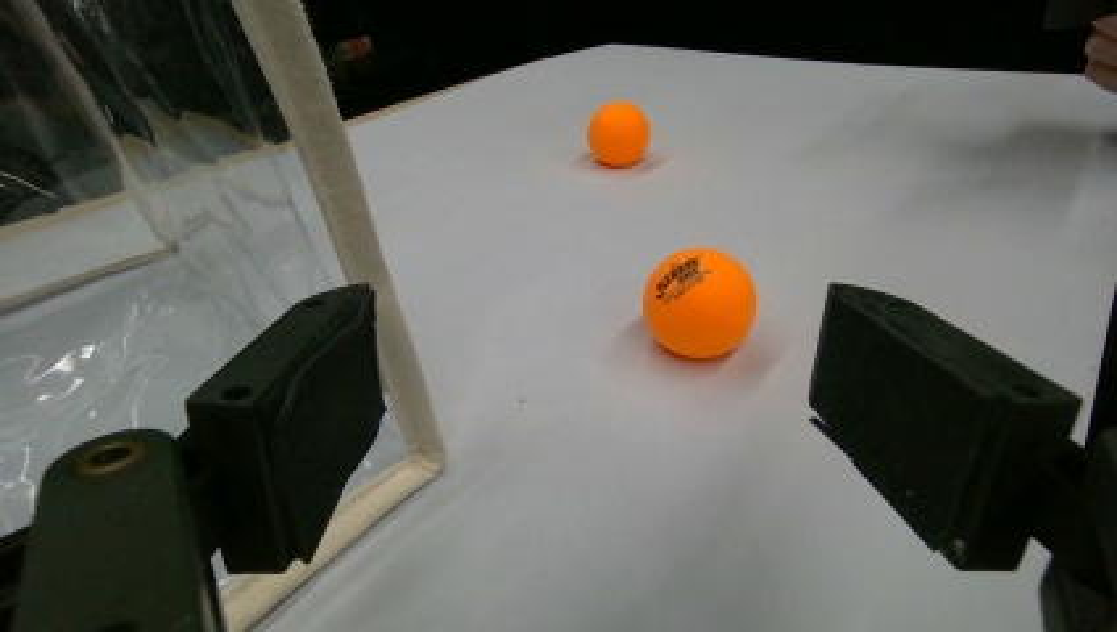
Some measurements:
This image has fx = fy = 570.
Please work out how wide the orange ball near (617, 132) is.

1.5 inches

